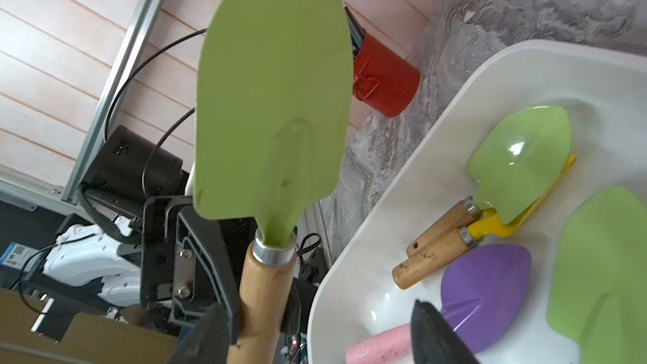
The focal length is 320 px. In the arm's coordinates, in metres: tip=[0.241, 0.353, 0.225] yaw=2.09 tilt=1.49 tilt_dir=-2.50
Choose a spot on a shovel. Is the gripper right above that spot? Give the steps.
Shovel: at (606, 306)
Where the gripper would land: below the image
Gap right in the image: about 0.019 m
Gap up in the image: about 0.055 m
Image right, in the arm's axes = (cos(yaw), sin(yaw)) = (cos(2.09), sin(2.09)) = (-0.496, 0.868)
Image up, in the arm's axes = (-sin(yaw), cos(yaw)) = (-0.868, -0.496)
Move = gap right * image right + gap up * image up = 0.019 * (-0.496, 0.868) + 0.055 * (-0.868, -0.496) = (-0.057, -0.011) m
Target = tip + move = (0.241, 0.353) + (-0.057, -0.011) = (0.184, 0.342) m
Length of the move = sqrt((-0.057)^2 + (-0.011)^2) = 0.058 m
Lined up (within 0.02 m)? 0.058 >= 0.02, so no
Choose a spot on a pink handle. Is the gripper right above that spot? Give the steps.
Pink handle: at (385, 347)
Where the gripper would land: below the image
Gap right in the image: about -0.160 m
Gap up in the image: about 0.096 m
Image right, in the arm's axes = (cos(yaw), sin(yaw)) = (cos(2.09), sin(2.09)) = (-0.496, 0.868)
Image up, in the arm's axes = (-sin(yaw), cos(yaw)) = (-0.868, -0.496)
Move = gap right * image right + gap up * image up = -0.160 * (-0.496, 0.868) + 0.096 * (-0.868, -0.496) = (-0.004, -0.186) m
Target = tip + move = (0.241, 0.353) + (-0.004, -0.186) = (0.237, 0.167) m
Length of the move = sqrt((-0.004)^2 + (-0.186)^2) = 0.186 m
Lined up (within 0.02 m)? 0.186 >= 0.02, so no
